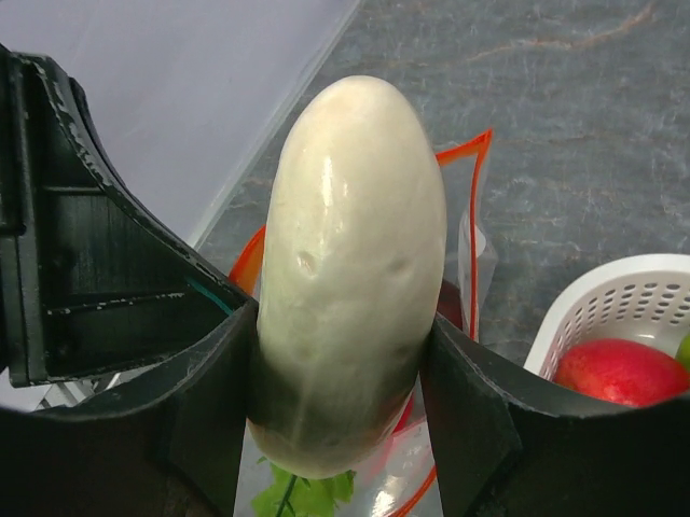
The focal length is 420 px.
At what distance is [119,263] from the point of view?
0.474ft

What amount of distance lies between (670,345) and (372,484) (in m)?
0.25

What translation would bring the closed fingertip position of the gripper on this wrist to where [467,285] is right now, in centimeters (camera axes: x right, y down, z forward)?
(11.4, 0.3, 23.2)

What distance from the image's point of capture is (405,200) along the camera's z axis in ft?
0.32

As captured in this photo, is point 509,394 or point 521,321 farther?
point 521,321

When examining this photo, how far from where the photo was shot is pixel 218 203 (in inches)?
22.22

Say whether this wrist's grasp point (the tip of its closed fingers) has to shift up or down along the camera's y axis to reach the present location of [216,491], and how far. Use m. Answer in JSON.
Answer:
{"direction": "down", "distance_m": 0.031}

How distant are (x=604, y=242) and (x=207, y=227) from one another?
1.441ft

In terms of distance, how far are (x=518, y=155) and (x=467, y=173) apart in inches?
1.99

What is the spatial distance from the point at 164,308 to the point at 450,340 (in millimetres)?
104

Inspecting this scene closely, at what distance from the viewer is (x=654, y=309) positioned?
0.29 meters

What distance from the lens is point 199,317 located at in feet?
0.53

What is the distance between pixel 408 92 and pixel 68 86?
42.4 centimetres

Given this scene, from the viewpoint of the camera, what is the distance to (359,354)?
0.350 ft

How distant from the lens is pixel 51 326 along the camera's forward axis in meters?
0.13

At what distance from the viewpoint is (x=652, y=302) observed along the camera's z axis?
28.0 cm

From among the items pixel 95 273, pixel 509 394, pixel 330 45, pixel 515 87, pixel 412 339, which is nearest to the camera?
pixel 509 394

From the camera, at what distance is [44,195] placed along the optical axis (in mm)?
128

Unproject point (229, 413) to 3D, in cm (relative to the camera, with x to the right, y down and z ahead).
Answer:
(-2.8, 3.8, 10.4)

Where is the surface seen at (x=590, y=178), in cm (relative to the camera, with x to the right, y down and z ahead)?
(22.3, -7.3, 37.7)

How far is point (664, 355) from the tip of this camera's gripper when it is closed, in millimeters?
228

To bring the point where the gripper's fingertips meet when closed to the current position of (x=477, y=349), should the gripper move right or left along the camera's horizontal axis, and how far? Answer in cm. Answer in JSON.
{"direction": "right", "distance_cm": 3.4}

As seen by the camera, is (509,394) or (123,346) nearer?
(509,394)

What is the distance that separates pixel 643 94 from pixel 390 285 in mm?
422

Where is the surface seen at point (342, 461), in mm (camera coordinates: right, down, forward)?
(0, 60, 125)

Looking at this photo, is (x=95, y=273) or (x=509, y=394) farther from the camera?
(x=95, y=273)

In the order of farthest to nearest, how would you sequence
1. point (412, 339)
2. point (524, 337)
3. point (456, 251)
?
point (456, 251) > point (524, 337) > point (412, 339)
